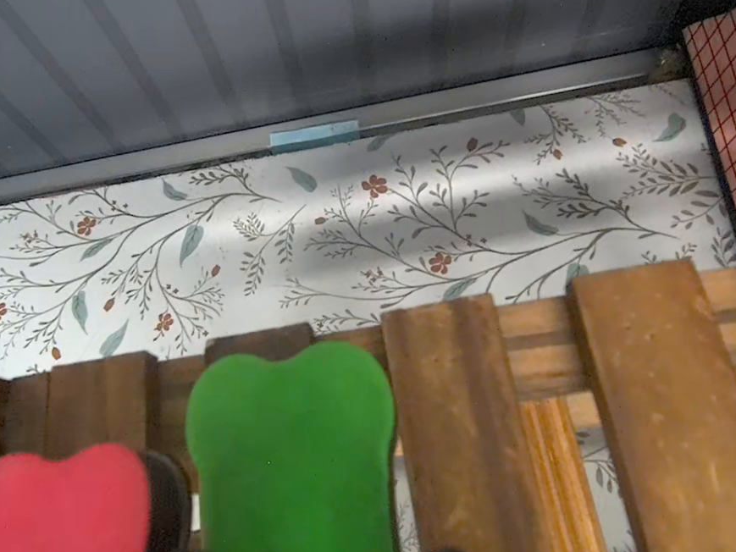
Query: Of the point at (510, 212) and the green bone-shaped foam eraser @ (294, 496), which has the smaller depth?
[a] the green bone-shaped foam eraser @ (294, 496)
[b] the point at (510, 212)
Result: [a] the green bone-shaped foam eraser @ (294, 496)
Query: Of the point at (153, 69) and the point at (323, 367), which has the smaller depth?
[a] the point at (153, 69)
[b] the point at (323, 367)
Result: [b] the point at (323, 367)
Query: Of the point at (368, 54) and the point at (508, 501), which has the smaller depth?
[a] the point at (508, 501)
[b] the point at (368, 54)
Result: [a] the point at (508, 501)
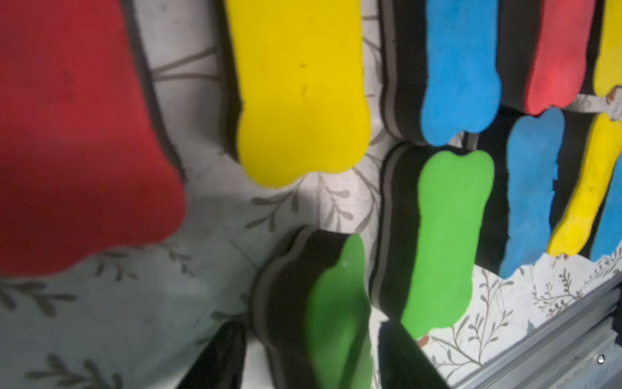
Query: Of the end green eraser @ (337, 293) and the point at (522, 380), which has the smaller depth?
[a] the point at (522, 380)
[b] the end green eraser @ (337, 293)
Result: [b] the end green eraser @ (337, 293)
Query: Of the point at (199, 22) and the point at (516, 207), which has the smaller depth?
[a] the point at (199, 22)
[b] the point at (516, 207)
Result: [a] the point at (199, 22)
Query: Of the point at (344, 222) and the point at (440, 51), which has the smaller depth?
[a] the point at (344, 222)
[b] the point at (440, 51)
Result: [b] the point at (440, 51)
